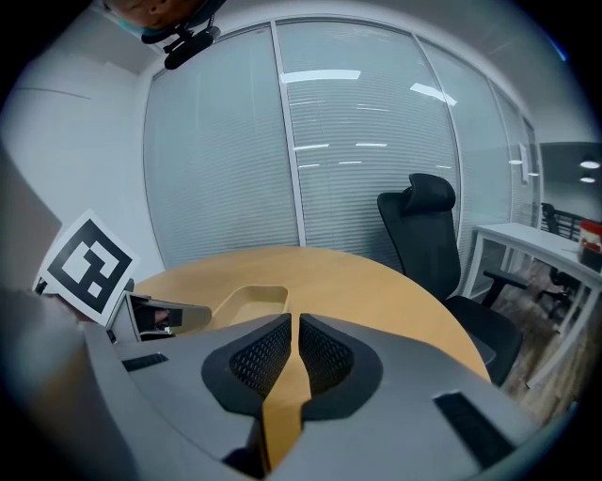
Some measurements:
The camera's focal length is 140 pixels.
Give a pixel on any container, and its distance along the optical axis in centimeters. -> (249, 301), 25.0 cm
